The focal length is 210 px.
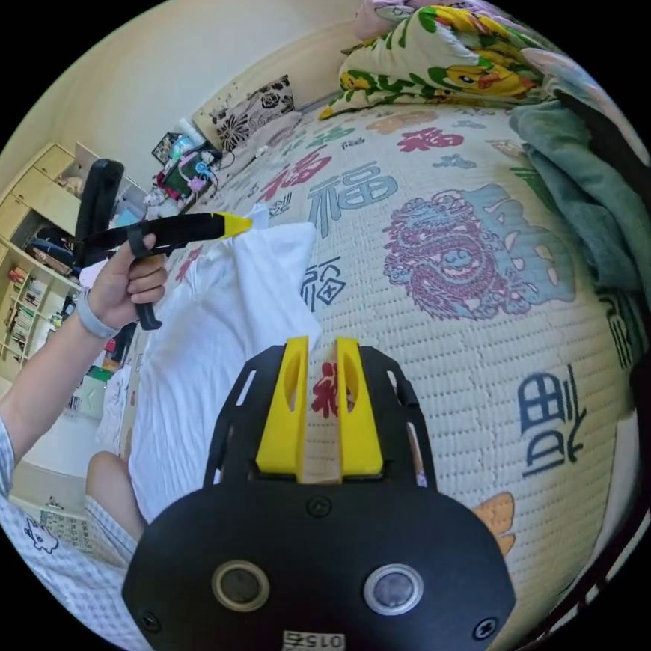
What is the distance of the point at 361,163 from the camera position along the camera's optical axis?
1.037ft

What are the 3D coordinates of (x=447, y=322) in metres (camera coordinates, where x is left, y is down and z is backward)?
(-0.094, -0.003, -0.146)

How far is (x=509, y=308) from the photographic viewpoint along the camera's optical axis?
0.13m

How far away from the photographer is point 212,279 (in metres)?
0.37

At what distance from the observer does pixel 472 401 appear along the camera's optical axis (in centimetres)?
11.5

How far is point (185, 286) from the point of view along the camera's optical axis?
45.3cm

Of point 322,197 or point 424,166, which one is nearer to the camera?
point 424,166

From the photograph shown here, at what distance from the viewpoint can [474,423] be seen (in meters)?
0.11

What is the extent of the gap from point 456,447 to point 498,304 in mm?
111

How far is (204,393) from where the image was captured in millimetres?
249

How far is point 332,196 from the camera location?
30.0 centimetres

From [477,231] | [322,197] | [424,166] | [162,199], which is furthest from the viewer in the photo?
[162,199]

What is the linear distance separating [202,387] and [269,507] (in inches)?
10.69

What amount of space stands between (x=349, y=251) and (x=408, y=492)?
0.22 metres

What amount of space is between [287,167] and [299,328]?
53.4cm

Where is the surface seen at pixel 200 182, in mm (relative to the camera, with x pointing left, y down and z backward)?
(1009, -1187, -1325)

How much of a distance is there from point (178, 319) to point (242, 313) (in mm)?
258

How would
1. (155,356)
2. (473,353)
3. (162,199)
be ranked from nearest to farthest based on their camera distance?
(473,353)
(155,356)
(162,199)

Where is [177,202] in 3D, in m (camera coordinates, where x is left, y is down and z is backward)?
(1.383, -1.197, -1.518)

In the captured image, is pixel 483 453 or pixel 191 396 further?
pixel 191 396

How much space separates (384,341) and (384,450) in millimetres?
112

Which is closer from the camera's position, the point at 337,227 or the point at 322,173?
the point at 337,227

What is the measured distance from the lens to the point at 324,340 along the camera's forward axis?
0.633ft
